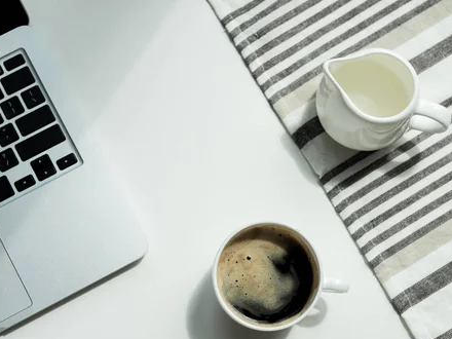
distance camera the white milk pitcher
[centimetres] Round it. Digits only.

75

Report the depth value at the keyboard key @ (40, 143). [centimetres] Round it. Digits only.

73

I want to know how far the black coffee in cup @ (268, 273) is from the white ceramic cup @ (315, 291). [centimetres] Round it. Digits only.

4

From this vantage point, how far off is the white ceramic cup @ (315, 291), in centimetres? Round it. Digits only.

70

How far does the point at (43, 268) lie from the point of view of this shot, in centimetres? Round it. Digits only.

72

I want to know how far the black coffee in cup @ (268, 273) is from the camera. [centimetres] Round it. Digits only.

72

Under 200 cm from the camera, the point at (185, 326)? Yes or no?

Yes.

